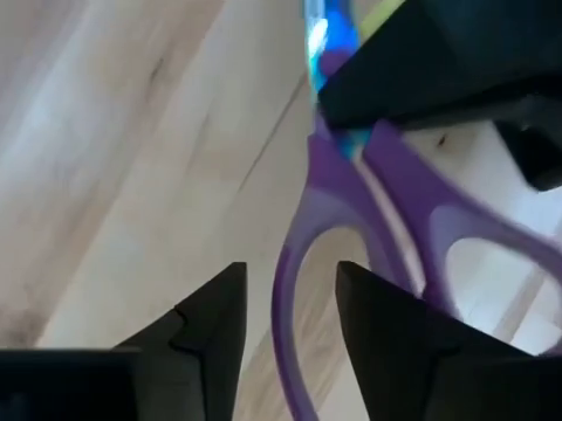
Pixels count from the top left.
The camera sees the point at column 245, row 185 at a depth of 163 mm.
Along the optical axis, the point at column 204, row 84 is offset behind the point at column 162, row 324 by 87 mm.
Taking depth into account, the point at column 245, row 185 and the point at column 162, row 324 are 102 mm apart.
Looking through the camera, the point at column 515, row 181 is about 204 mm away.
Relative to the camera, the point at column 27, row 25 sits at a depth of 133 mm.
